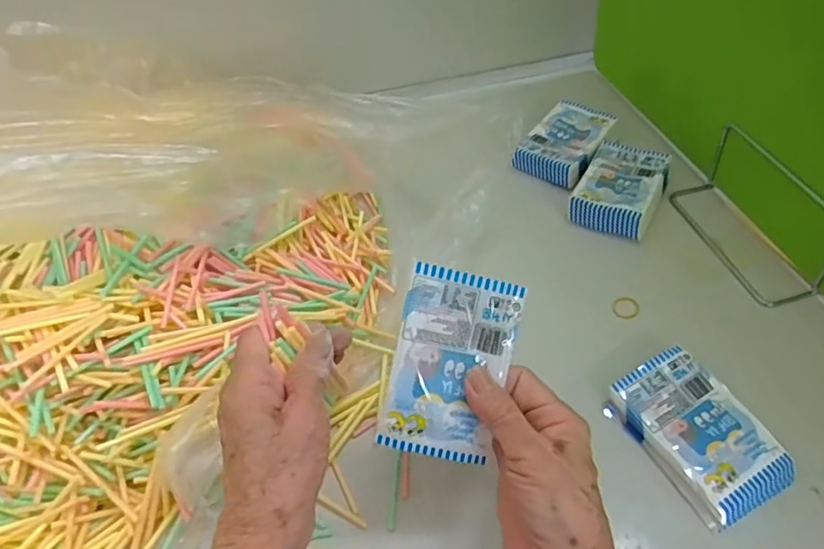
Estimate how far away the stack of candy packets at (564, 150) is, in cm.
61.0
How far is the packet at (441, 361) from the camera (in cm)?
33.8
